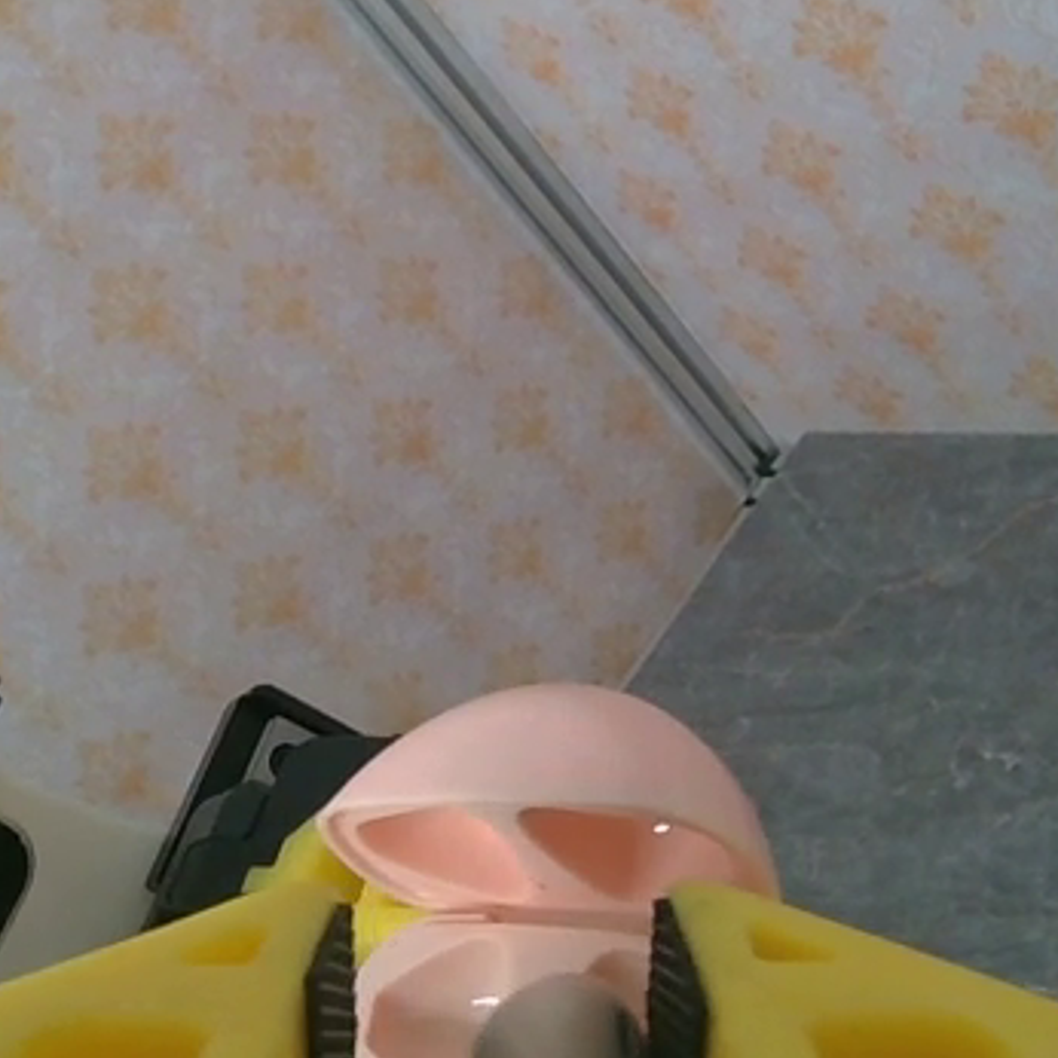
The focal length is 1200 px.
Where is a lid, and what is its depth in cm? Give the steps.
Location: (564, 799)
Opposite edges: (547, 686), (547, 909)
Size in pixels = 909 - 686 = 223 px
Actual size ≈ 1.9 cm
Distance = focal length · actual size / size in pixels = 1200 · 1.9 / 223 = 10.2 cm
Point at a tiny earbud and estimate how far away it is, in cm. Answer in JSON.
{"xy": [558, 1053], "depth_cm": 8.9}
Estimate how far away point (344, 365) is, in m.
0.797
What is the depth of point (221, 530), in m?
0.759
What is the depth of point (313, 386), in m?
0.786
